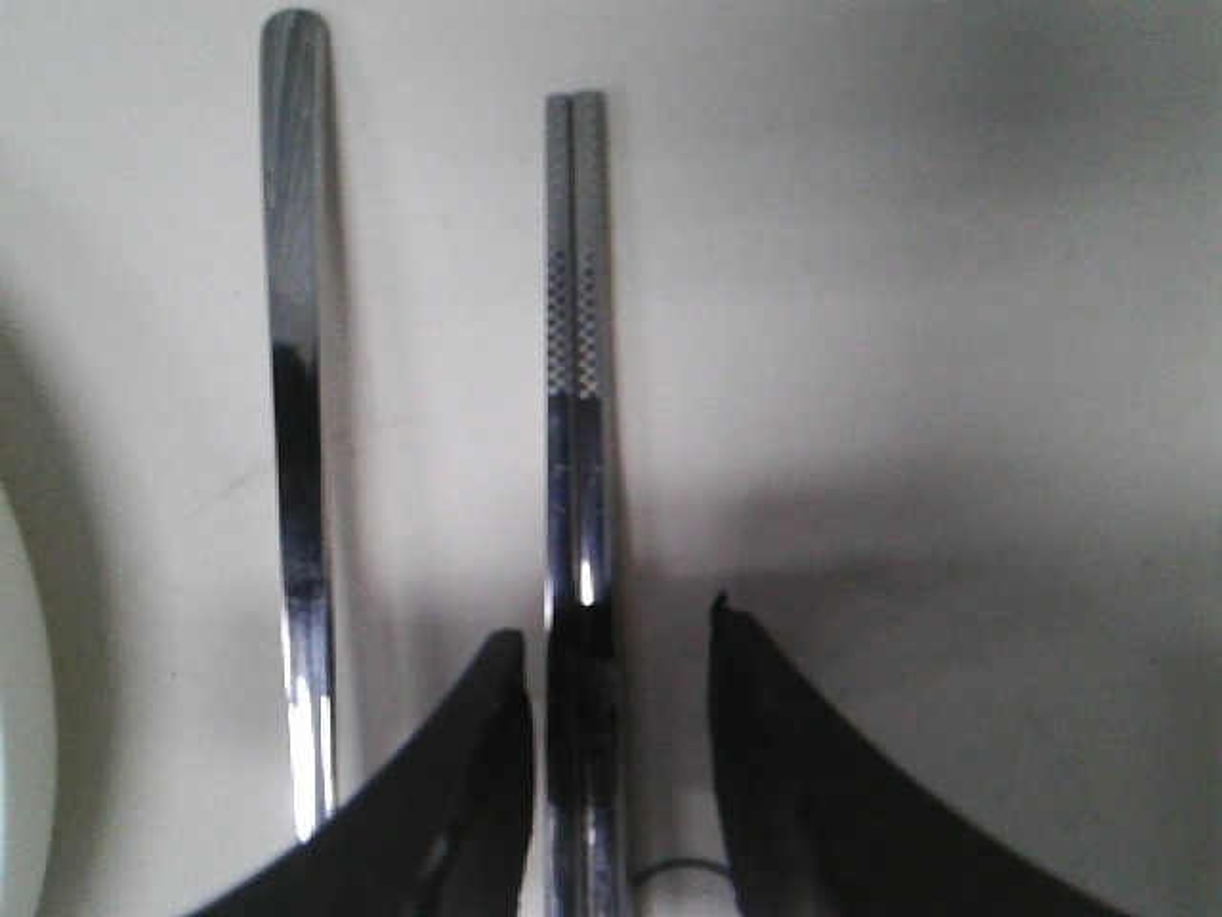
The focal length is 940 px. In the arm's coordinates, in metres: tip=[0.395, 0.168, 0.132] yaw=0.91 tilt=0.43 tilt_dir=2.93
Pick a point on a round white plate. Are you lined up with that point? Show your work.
Round white plate: pixel (27, 702)
Spot straight below the gripper: (647, 670)
Gap right in the image ≈ -0.089 m
Gap up in the image ≈ -0.005 m
Image right, in the arm's axes = (cos(yaw), sin(yaw)) = (cos(0.91), sin(0.91)) = (0.614, 0.790)
Image up, in the arm's axes = (-sin(yaw), cos(yaw)) = (-0.790, 0.614)
Move = gap right × image right + gap up × image up = -0.089 × (0.614, 0.790) + (-0.005) × (-0.790, 0.614) = (-0.051, -0.073) m
Target = tip + move = (0.395, 0.168) + (-0.051, -0.073) = (0.344, 0.095) m
Distance to move = √((-0.051)² + (-0.073)²) = 0.089 m
Lined up (within 0.02 m)? 0.089 ≥ 0.02, so no
